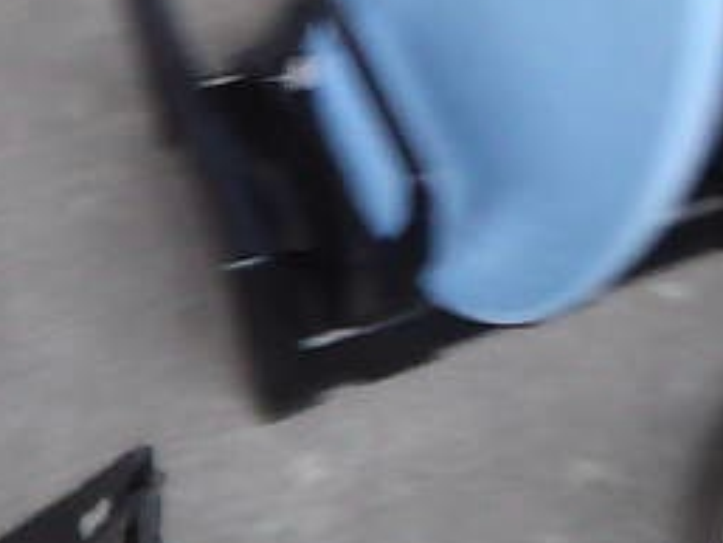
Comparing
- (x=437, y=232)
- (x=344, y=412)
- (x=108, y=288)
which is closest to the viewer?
(x=437, y=232)

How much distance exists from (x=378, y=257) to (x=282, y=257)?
27 mm

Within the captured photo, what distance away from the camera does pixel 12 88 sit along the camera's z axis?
448 mm

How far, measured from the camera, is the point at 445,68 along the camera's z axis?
1.257ft

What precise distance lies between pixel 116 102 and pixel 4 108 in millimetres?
36

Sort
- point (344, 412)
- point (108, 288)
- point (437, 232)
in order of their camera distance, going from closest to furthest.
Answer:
point (437, 232)
point (344, 412)
point (108, 288)

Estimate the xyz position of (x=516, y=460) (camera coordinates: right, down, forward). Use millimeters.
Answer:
(44, 54, 365)

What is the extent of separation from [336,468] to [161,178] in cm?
11.8

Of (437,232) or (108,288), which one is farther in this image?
(108,288)

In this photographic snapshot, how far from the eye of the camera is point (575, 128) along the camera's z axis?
1.084 ft

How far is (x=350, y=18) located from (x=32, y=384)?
14.0 cm

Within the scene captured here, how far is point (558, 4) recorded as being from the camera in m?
0.330

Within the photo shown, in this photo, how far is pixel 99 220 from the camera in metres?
0.417

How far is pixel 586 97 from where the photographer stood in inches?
12.72

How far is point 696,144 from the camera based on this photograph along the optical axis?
0.877 feet

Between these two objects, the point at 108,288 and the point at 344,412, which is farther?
the point at 108,288

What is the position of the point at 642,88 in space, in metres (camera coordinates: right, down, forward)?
(0.066, -0.043, 0.292)

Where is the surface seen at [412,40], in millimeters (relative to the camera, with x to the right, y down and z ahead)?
(15, -72, 396)

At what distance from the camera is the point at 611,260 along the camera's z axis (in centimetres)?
28.9

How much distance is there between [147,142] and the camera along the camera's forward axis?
43.3 cm

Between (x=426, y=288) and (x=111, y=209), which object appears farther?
(x=111, y=209)

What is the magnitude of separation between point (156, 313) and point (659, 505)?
0.159 meters

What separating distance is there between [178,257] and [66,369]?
48mm
